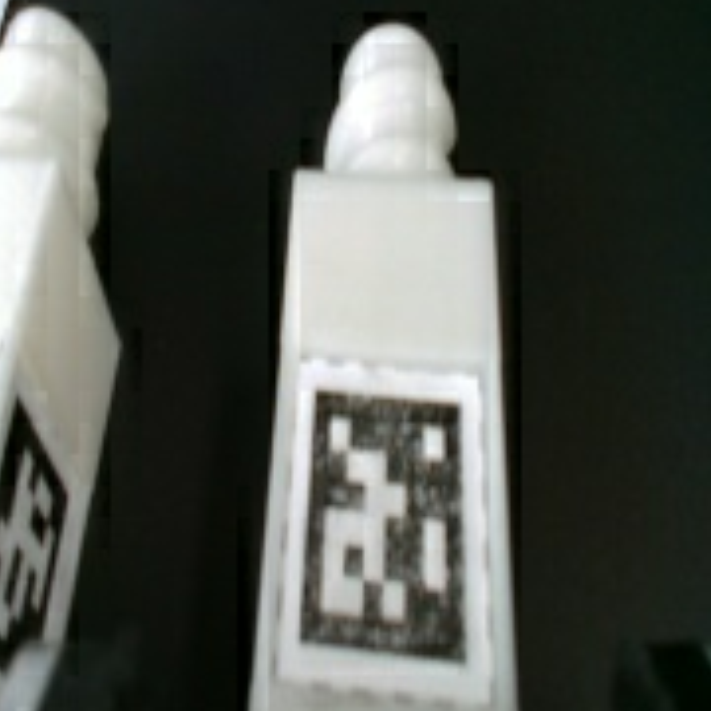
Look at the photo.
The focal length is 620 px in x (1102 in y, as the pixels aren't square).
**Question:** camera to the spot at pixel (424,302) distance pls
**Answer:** 8.9 cm

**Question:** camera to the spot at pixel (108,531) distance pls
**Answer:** 11.0 cm

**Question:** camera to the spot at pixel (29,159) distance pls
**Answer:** 9.7 cm

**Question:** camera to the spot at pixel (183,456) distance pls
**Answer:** 11.5 cm

